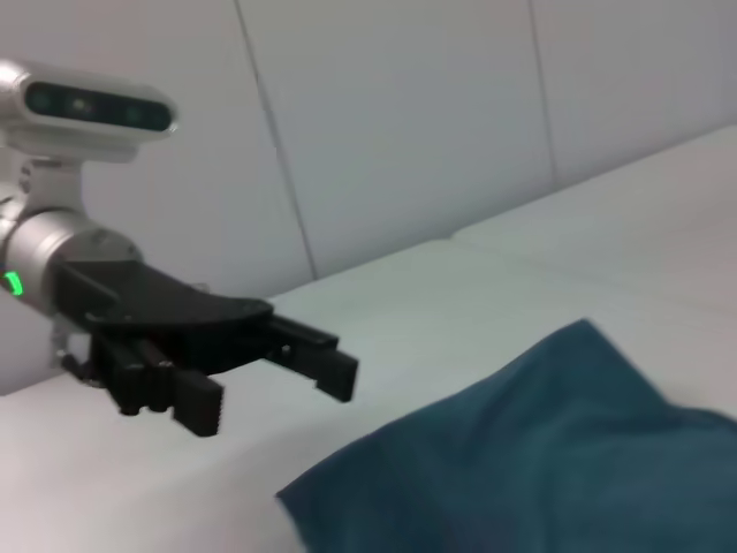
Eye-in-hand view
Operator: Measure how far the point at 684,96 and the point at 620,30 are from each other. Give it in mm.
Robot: 158 mm
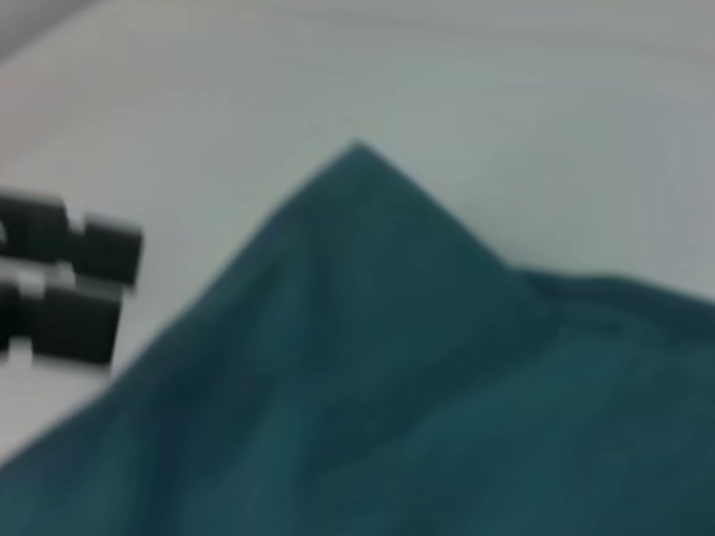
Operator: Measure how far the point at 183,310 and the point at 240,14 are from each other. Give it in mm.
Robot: 274 mm
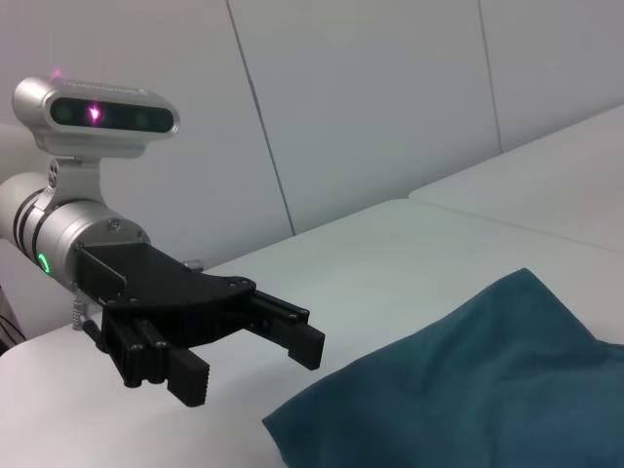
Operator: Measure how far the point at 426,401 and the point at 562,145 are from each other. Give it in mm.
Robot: 643 mm
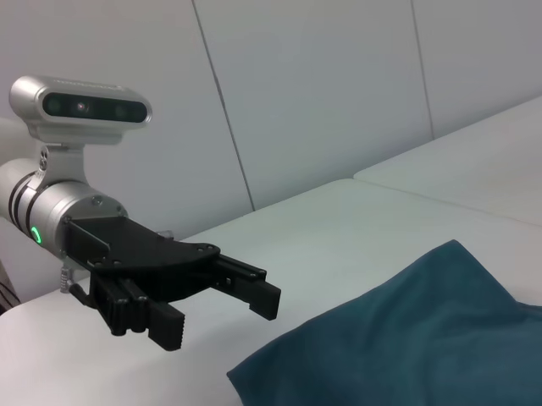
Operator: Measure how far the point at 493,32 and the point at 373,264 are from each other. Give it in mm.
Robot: 657 mm
